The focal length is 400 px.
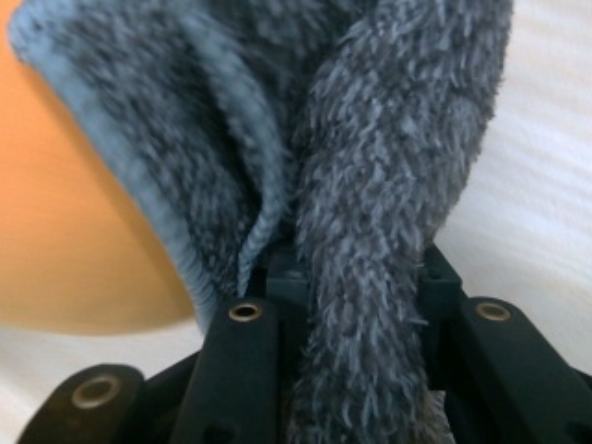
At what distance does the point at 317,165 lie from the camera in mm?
78

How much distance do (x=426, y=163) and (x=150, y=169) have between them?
0.052m

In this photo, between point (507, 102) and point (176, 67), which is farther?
point (507, 102)

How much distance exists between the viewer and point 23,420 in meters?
0.147

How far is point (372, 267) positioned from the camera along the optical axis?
7.1cm

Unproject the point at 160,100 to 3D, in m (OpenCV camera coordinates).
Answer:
(-0.026, -0.023, 0.078)

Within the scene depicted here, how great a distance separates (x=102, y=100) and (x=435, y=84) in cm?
6.0

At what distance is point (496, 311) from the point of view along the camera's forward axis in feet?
0.235

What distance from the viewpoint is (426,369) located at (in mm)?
76

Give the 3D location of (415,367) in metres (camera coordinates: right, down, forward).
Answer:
(0.021, 0.026, 0.071)

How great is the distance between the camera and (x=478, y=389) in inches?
2.40

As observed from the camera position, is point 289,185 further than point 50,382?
No

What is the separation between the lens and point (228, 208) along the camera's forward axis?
0.289 ft

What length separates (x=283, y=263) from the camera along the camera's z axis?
80 millimetres

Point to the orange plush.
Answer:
(23, 195)

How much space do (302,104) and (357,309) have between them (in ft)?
0.139

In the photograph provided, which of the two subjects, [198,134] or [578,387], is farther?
[198,134]
